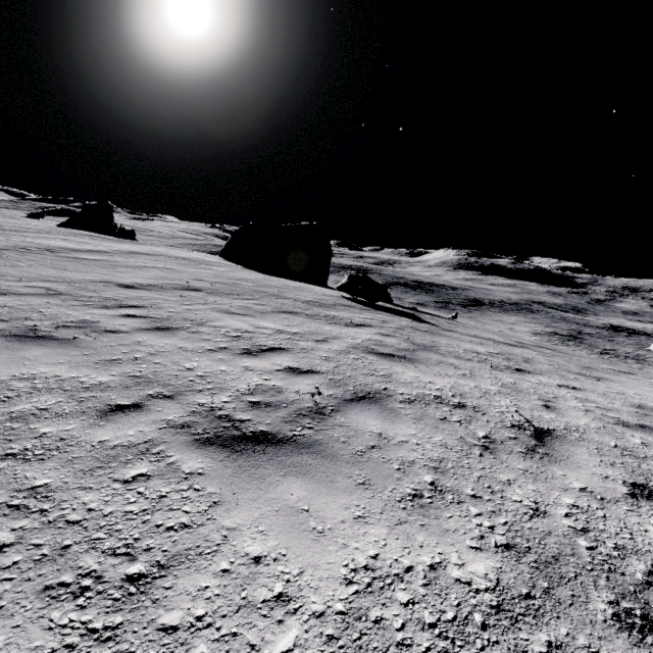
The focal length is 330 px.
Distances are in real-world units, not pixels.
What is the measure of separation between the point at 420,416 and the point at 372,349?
292 cm

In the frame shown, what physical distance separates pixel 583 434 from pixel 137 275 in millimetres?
14139

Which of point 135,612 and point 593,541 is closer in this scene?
point 135,612

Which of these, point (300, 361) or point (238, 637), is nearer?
point (238, 637)

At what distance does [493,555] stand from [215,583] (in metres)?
1.75

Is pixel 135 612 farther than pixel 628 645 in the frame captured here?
No

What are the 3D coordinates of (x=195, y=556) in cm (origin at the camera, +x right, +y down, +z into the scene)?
(-75, 131, 186)

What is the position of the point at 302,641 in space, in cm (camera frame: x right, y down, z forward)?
(-11, 146, 152)

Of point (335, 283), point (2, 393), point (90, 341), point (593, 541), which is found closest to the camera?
point (593, 541)

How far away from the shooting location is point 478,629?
1678mm

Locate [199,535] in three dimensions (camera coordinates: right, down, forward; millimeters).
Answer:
(-780, 1281, 2004)

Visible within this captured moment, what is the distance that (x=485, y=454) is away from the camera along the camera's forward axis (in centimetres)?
341

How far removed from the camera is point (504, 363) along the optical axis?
8.00m

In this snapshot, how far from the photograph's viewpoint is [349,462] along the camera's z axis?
2.95 meters

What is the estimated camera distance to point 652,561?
2.29m

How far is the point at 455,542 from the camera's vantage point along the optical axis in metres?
2.22

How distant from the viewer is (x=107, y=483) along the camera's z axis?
233 cm

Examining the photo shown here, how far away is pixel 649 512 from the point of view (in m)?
2.85

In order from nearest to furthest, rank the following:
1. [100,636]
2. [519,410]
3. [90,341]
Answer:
[100,636]
[519,410]
[90,341]

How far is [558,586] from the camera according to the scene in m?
1.99

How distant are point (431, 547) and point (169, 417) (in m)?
2.56

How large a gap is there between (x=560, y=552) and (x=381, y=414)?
6.56 feet

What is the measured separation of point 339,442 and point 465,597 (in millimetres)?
1596
